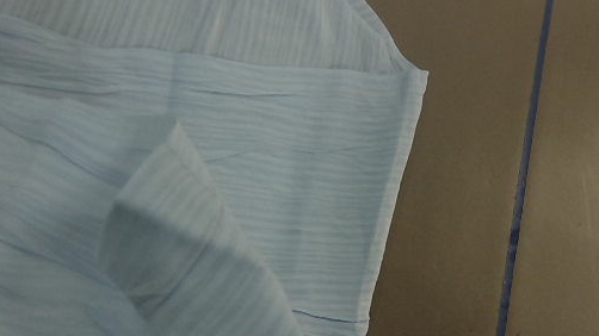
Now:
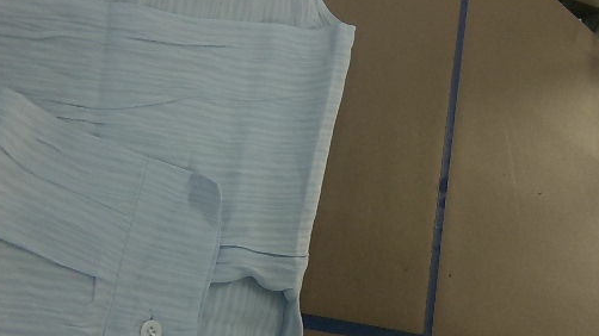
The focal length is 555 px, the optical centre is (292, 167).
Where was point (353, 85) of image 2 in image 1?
[423, 132]
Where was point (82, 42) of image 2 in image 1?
[147, 96]
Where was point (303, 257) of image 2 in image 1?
[363, 322]
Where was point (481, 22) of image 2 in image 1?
[560, 60]
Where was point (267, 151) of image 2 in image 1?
[331, 207]
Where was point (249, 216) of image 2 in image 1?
[310, 276]
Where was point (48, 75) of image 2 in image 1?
[111, 132]
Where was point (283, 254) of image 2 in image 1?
[342, 319]
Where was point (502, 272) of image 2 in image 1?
[574, 331]
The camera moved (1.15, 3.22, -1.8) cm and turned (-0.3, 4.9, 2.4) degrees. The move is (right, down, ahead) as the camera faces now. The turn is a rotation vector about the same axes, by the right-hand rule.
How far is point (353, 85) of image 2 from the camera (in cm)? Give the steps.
In image 1: (423, 132)
Lens distortion: small
Without the rotation = (423, 132) rotated by (0.3, -4.9, -2.4) degrees = (372, 125)
Shift in y = 125 − 85 = 40 px
Pixels from centre = 125 − 167 = -42 px
Depth = (focal length × move down − pixels from centre × move ahead) / shift = (555 × 3.22 − (-42) × (-1.8)) / 40 = (1787.1 − 75.6) / 40 = 1711.5 / 40 = 42.8 cm
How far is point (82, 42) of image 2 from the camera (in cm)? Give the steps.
In image 1: (147, 96)
Lens distortion: small
Without the rotation = (147, 96) rotated by (0.3, -4.9, -2.4) degrees = (92, 98)
Shift in y = 98 − 42 = 56 px
Pixels from centre = 98 − 167 = -69 px
Depth = (focal length × move down − pixels from centre × move ahead) / shift = (555 × 3.22 − (-69) × (-1.8)) / 56 = (1787.1 − 124.2) / 56 = 1662.9 / 56 = 29.7 cm
